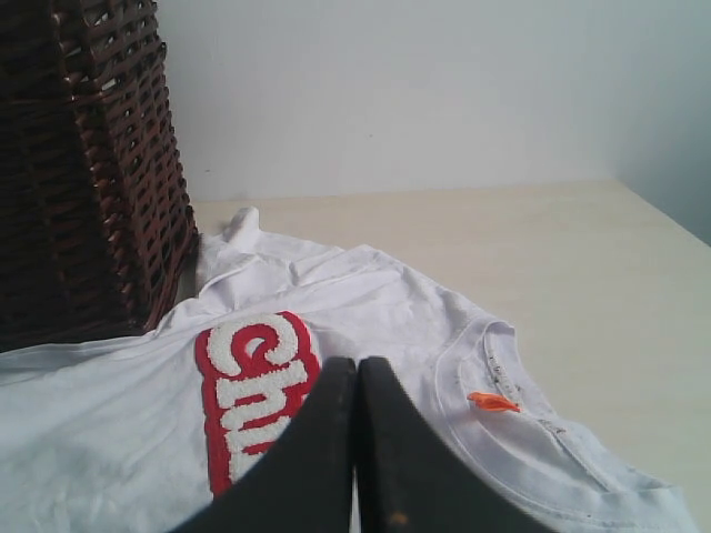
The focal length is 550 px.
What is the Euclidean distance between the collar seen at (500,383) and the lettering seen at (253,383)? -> 7.1 inches
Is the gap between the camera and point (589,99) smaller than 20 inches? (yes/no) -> no
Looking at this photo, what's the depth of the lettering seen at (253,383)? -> 15.7 inches
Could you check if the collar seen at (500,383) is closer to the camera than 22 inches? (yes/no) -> yes
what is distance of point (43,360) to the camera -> 16.4 inches
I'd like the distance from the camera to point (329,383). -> 4.0 inches
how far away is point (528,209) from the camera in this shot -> 26.8 inches
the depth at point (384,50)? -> 24.8 inches
